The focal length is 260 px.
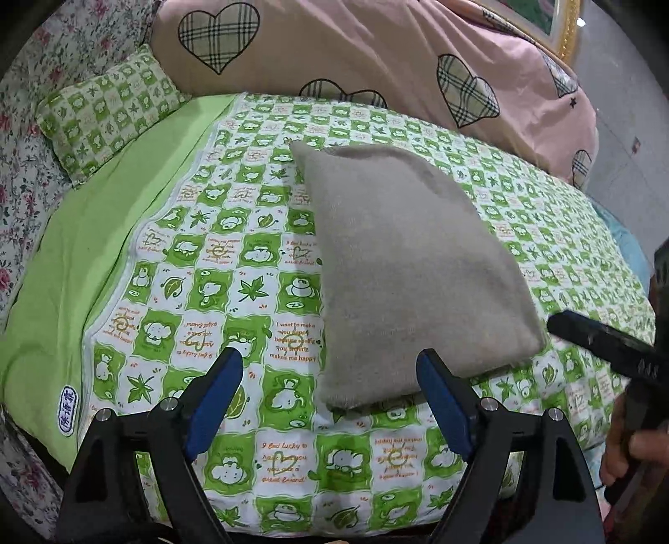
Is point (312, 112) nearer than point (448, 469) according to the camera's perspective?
No

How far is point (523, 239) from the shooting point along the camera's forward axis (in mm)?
339

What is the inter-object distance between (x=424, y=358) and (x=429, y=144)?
517 mm

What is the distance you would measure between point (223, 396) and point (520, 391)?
10.53 inches

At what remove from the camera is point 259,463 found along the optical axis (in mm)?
139

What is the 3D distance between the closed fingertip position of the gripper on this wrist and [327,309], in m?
0.052

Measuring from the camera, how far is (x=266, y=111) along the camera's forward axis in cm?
43.5

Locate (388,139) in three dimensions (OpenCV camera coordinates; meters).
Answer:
(0.113, -0.268, 0.431)

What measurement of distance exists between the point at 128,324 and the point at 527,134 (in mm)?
936

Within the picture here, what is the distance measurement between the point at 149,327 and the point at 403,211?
25.3 cm

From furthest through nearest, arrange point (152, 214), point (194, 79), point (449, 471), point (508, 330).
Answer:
point (194, 79) > point (152, 214) > point (508, 330) > point (449, 471)

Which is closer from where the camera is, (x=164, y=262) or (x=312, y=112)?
(x=164, y=262)

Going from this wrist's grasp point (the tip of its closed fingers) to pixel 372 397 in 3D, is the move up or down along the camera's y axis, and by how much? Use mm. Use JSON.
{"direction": "down", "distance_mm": 40}

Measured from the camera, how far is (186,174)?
31.8cm

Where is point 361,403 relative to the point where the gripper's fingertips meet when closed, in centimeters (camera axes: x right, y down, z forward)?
(2.1, 4.4, 2.3)

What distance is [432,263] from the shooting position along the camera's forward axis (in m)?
0.198

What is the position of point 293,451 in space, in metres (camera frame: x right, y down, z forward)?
(-0.024, 0.115, 0.147)

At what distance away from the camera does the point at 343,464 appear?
5.72 inches

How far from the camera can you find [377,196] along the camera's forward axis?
23.1cm

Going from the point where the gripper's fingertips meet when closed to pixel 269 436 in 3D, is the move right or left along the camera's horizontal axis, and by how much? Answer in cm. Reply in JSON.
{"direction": "left", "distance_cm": 4.1}

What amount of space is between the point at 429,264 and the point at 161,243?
26.4 centimetres

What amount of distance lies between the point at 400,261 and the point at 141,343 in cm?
22.2

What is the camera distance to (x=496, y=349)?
0.619 ft

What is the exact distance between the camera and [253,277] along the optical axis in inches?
9.11

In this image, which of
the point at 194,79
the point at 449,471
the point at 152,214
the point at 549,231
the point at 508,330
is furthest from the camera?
the point at 194,79

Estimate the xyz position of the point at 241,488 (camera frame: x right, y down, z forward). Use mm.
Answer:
(-59, 140, 126)

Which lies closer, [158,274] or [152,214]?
[158,274]
